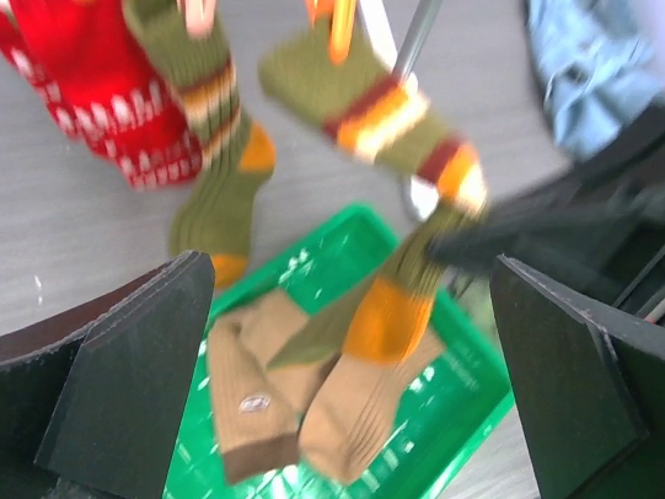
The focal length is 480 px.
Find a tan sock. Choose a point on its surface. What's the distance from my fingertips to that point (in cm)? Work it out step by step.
Where the fingertips would meet: pixel (351, 265), depth: about 14.9 cm
Tan sock: pixel (349, 422), depth: about 43.7 cm
Forward = object depth - fingertip depth = 43.7 - 14.9 = 28.8 cm
Right of the fingertips: about -0.8 cm
Down from the fingertips: about 17.8 cm
Straight-line distance = sqrt(forward^2 + right^2 + down^2) = sqrt(28.8^2 + (-0.8)^2 + 17.8^2) = 33.9 cm
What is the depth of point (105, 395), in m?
0.086
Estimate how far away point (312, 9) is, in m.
0.228
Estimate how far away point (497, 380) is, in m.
0.465
